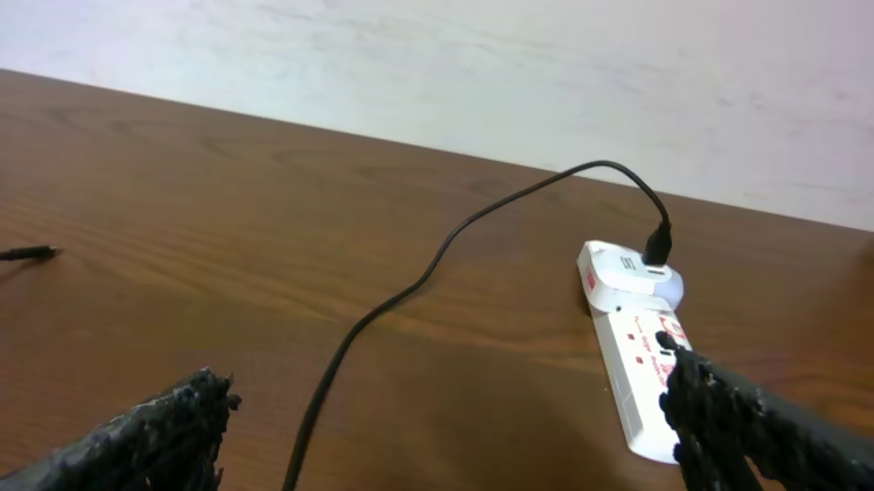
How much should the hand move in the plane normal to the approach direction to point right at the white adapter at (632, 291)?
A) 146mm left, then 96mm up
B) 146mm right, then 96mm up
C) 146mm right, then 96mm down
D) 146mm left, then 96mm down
C
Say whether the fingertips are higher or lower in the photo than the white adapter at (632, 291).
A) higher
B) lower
B
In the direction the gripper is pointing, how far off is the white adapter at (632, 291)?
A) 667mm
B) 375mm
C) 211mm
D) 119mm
C
